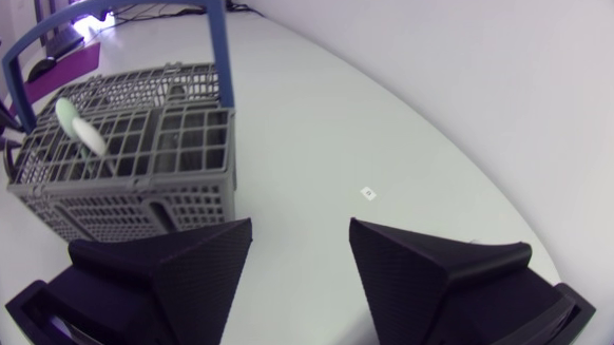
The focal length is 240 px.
What's the z-distance of the spot at x=282, y=256 from the camera?
0.230m

Quick check: how far is the spot at x=468, y=155 from the spot at x=325, y=132?
0.319m

Taking 0.03m as the threshold, is the spot at x=207, y=305 beyond it from the camera?
Yes

I need the depth offset of the spot at x=151, y=19 relative to the spot at x=325, y=132, please.
0.242m

what is distance of the spot at x=192, y=141 to the camera
0.143m

Estimate the true distance between the spot at x=504, y=187 and the spot at x=207, y=305.
0.540m

Camera-to-spot at x=468, y=155 range?
0.421m

Depth of the spot at x=504, y=187 from the viewer?
0.373m

